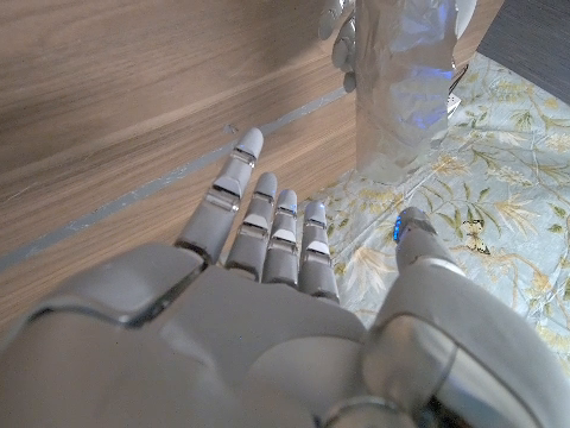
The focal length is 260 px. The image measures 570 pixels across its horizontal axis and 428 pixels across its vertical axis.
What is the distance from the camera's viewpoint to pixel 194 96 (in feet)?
1.046

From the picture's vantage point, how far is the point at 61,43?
0.735 feet

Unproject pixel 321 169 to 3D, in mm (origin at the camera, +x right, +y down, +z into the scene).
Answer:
(91, -99, 636)

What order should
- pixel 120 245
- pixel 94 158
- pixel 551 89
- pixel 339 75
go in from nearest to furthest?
pixel 94 158
pixel 120 245
pixel 339 75
pixel 551 89

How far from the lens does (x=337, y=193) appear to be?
677mm

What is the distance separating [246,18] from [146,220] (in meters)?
0.277

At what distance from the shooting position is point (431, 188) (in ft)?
2.106

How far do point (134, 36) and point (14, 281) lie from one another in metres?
0.294

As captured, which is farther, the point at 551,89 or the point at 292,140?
the point at 551,89

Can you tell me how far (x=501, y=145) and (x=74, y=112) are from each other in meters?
0.994

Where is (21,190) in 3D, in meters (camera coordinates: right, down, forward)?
(-0.250, -0.020, 0.274)

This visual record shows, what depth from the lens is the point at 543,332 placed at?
1.494 feet

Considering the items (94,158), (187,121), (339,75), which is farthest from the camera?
(339,75)

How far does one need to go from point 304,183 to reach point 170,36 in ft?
1.336

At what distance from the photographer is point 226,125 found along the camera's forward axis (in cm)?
37.4

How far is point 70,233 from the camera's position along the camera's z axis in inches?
13.17

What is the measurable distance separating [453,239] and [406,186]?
16.9cm

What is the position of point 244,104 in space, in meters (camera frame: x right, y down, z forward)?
(-0.054, -0.138, 0.370)

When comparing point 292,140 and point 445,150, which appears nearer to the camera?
point 292,140

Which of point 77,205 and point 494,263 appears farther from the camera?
point 494,263

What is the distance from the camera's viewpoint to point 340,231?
1.978ft

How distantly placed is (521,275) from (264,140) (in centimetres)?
57.1

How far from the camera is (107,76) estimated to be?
256 mm
